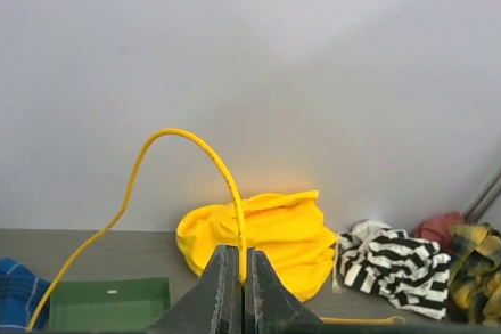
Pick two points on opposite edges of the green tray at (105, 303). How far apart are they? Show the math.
Actual size: about 19.1 cm
Edges: (50, 308), (169, 303)
Apparent size = sqrt((169 - 50)^2 + (308 - 303)^2) = 119 px
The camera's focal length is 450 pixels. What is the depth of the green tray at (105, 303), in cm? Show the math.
Depth = focal length * actual size / apparent size = 450 * 19.1 / 119 = 72.2 cm
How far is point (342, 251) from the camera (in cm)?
97.3
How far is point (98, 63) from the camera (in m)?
0.64
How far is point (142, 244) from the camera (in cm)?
87.1
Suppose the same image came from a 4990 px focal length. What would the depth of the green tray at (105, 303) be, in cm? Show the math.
Depth = focal length * actual size / apparent size = 4990 * 19.1 / 119 = 800.9 cm
